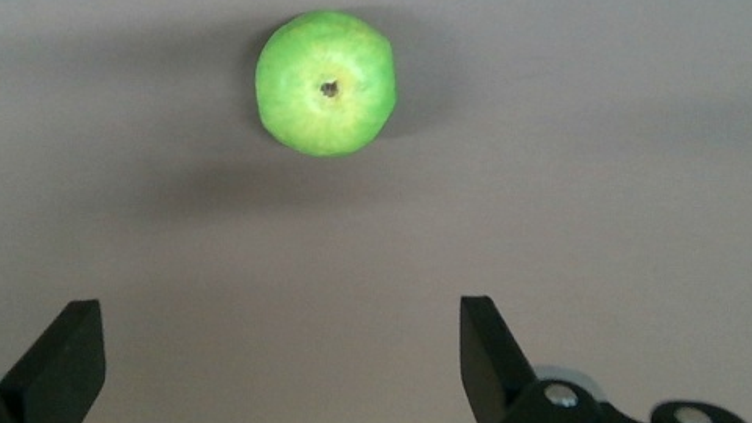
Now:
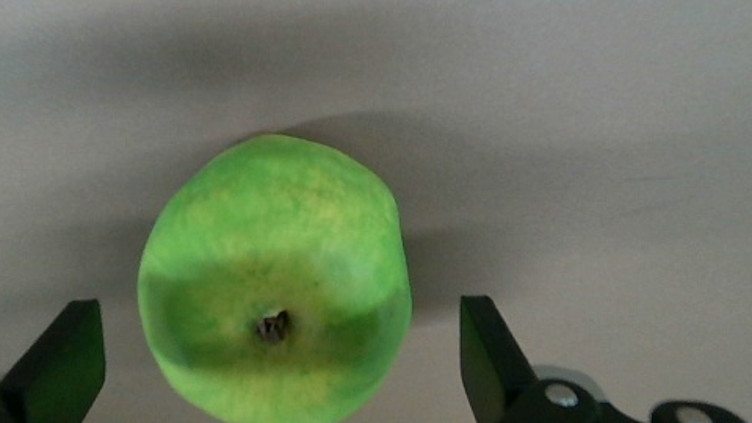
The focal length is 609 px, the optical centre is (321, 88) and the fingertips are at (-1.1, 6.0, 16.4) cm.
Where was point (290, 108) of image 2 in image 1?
out of view
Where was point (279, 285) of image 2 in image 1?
[335, 66]
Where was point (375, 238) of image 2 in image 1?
[382, 53]
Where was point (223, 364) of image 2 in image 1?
[303, 104]
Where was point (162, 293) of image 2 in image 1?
[273, 69]
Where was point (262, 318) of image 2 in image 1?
[325, 83]
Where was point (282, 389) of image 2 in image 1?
[331, 119]
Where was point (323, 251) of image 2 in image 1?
[357, 53]
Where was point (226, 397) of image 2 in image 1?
[303, 122]
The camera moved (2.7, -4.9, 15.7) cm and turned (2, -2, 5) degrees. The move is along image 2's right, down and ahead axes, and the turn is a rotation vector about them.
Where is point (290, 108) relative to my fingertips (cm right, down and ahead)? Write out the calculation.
In image 1: out of view, so can't triangulate
Depth by eye ≈ 20.4 cm
Right of the camera = (x - centre x) · depth / focal length = (290 - 321) · 20.4 / 609 = -1.0 cm
Down from the camera = (y - centre y) · depth / focal length = (108 - 88) · 20.4 / 609 = 0.7 cm
Offset = (right, down, depth) - fingertips = (-1.0, 0.7, 20.4) - (-1.1, 6.0, 16.4) = (0.1, -5.3, 4.0) cm
If I closed now, would that point be between the fingertips? no
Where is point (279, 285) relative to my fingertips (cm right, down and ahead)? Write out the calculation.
In image 1: (335, 66)
Lens distortion: small
Without the rotation = (335, 66) rotated by (-2, 2, -5) degrees = (355, 85)
Shift in y = 85 - 285 = -200 px
Pixels from centre = 85 - 88 = -3 px
Depth = (focal length · move down - pixels from centre · move ahead) / shift = (609 · (-4.9) - (-3) · 15.7) / (-200) = (-2984.1 - (-47.1)) / (-200) = -2937 / (-200) = 14.7 cm
Right of the camera = (x - centre x) · depth / focal length = (279 - 321) · 14.7 / 609 = -1.0 cm
Down from the camera = (y - centre y) · depth / focal length = (285 - 88) · 14.7 / 609 = 4.8 cm
Offset = (right, down, depth) - fingertips = (-1.0, 4.8, 14.7) - (-1.1, 6.0, 16.4) = (0.1, -1.2, -1.7) cm
If I closed now, would that point be between the fingertips? maybe
